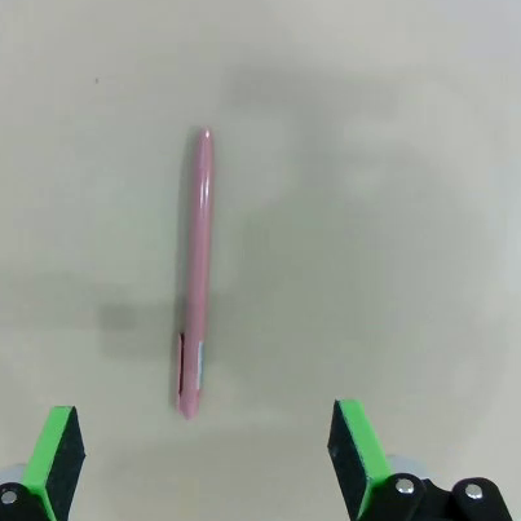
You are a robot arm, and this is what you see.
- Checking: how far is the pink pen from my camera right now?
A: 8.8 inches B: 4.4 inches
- A
